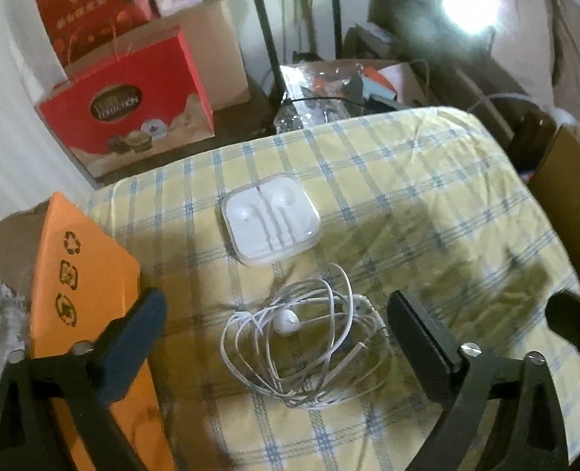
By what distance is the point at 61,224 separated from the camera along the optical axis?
4.11 inches

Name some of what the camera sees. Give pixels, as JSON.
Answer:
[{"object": "tangled white earphone cord", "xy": [304, 340]}]

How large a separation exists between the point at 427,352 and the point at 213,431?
0.131 metres

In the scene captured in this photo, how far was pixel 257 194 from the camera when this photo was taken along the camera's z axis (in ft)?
0.649

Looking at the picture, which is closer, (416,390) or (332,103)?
(416,390)

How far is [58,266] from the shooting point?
9.5cm

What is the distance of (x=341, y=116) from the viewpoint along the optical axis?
0.486 metres

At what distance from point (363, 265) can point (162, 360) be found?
0.149 metres

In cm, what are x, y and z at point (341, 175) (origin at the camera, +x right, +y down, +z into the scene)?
(4.2, -4.8, 21.5)

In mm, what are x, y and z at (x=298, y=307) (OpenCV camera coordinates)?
(6, 45, 166)

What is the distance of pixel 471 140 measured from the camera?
0.734 feet

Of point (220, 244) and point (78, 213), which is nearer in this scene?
point (78, 213)

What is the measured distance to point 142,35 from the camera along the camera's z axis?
35.6cm

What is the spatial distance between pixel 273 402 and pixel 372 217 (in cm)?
14.1

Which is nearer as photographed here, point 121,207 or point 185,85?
point 121,207

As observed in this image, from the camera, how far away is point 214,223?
0.204m

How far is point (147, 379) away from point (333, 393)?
0.113 m

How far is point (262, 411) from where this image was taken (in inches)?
5.30
